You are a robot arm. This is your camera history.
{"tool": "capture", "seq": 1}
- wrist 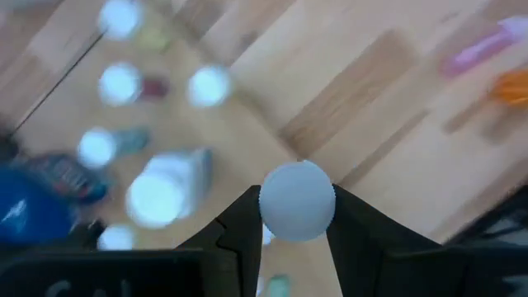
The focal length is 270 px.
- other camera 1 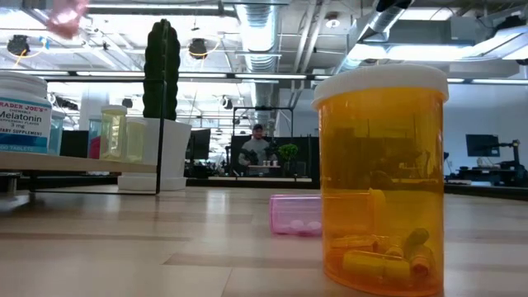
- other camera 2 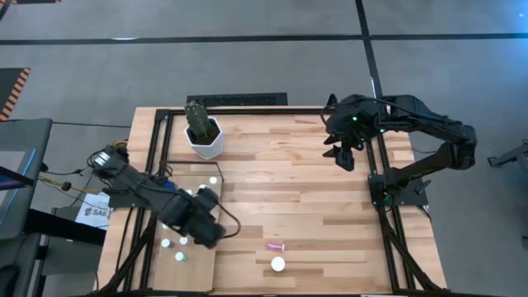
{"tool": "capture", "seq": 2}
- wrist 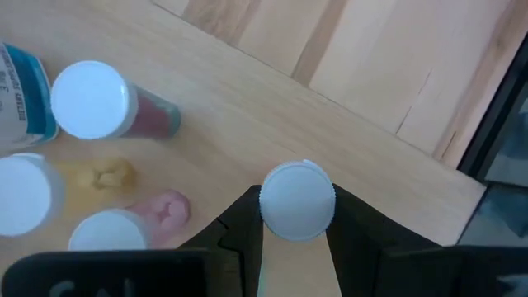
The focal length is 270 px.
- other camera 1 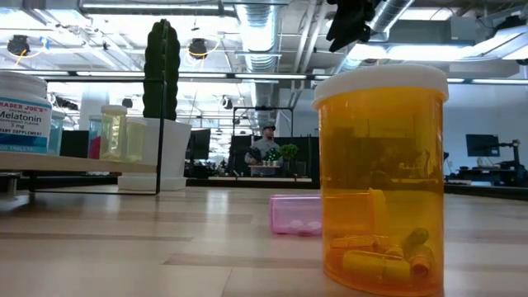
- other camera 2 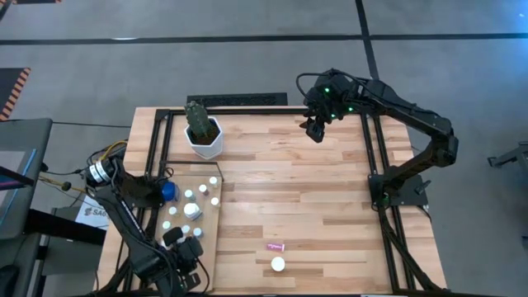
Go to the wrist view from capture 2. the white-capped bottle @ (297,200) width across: 25 mm.
